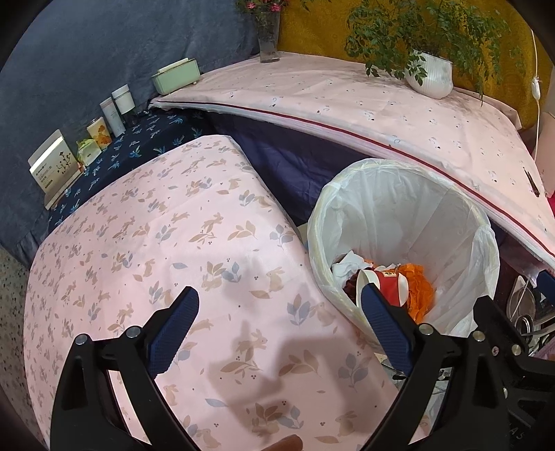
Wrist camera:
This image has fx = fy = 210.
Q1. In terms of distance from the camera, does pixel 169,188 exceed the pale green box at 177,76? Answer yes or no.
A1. No

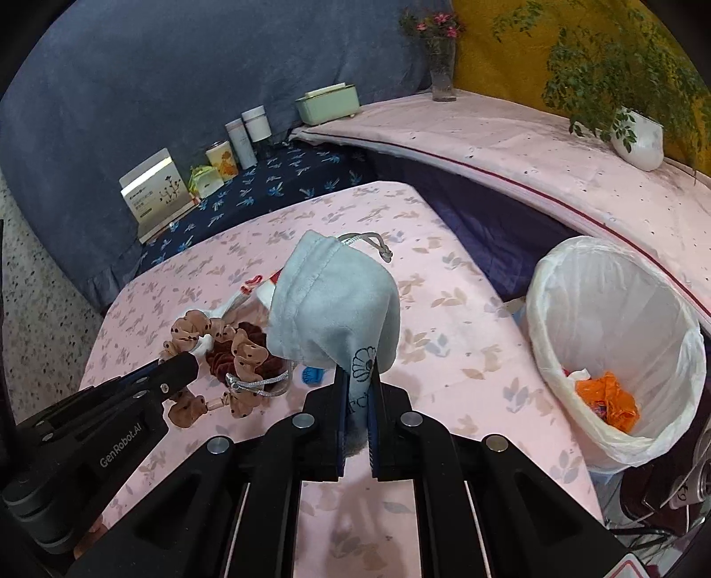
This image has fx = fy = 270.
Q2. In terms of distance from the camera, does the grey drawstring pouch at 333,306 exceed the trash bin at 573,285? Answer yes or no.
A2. No

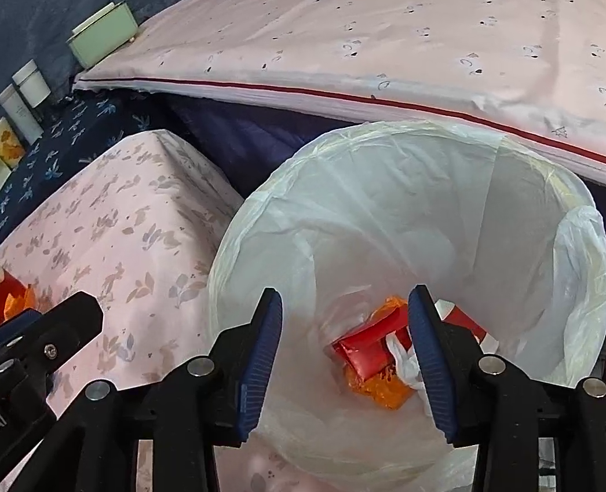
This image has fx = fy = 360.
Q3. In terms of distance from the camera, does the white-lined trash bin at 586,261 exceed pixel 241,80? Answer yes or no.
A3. No

